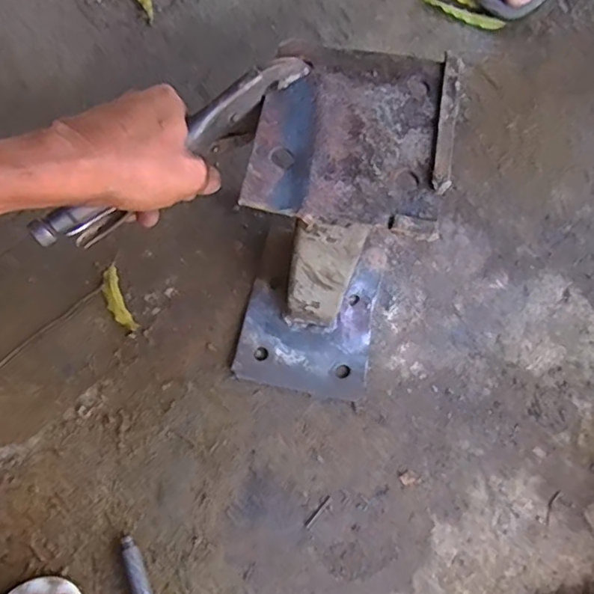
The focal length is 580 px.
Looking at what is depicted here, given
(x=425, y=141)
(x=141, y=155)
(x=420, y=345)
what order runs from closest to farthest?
(x=141, y=155) → (x=425, y=141) → (x=420, y=345)

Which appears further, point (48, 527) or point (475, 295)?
point (475, 295)

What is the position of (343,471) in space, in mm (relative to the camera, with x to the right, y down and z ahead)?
(43, 161, 533)

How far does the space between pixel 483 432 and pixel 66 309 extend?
426 mm

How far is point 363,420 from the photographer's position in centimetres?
55.1

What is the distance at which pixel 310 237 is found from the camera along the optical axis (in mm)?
392

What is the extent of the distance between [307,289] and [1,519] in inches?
13.32

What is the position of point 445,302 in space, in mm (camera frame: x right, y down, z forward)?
(153, 6, 594)

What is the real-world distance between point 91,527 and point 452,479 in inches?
12.92

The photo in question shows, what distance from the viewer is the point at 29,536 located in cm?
50.6

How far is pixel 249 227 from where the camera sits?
0.619m

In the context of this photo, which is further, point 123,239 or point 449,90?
point 123,239

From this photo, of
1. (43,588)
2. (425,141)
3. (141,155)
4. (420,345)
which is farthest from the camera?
(420,345)

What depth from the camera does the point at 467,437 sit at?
1.789ft

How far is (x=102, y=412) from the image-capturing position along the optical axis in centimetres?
54.5

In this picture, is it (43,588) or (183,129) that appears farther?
(43,588)

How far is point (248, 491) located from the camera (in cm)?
52.7

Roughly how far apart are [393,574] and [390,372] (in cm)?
17.9

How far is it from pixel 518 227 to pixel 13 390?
1.768ft

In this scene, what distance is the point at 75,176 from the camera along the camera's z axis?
0.309 metres

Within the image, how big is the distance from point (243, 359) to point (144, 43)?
1.354 ft

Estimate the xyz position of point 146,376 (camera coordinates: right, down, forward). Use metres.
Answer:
(-0.147, 0.077, 0.561)

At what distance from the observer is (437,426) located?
1.799 feet
